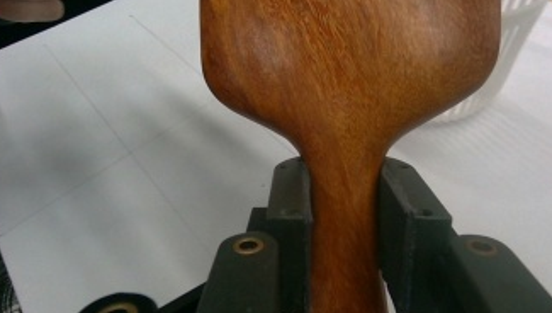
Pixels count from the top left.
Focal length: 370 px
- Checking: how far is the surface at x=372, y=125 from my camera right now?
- Around 8.1 centimetres
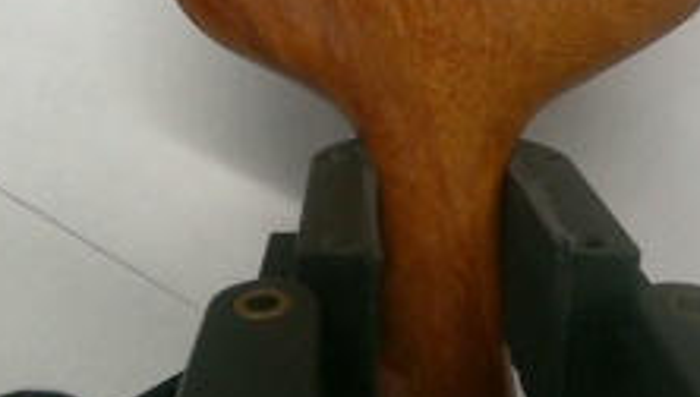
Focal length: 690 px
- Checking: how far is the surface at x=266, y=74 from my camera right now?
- Around 15.1 centimetres
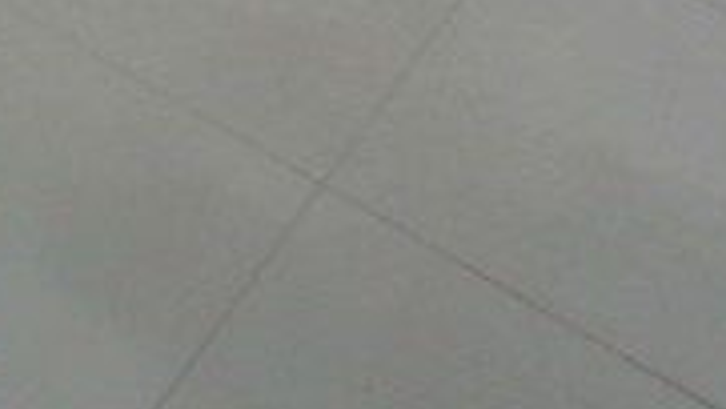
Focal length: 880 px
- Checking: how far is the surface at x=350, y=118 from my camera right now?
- Around 21.6 centimetres
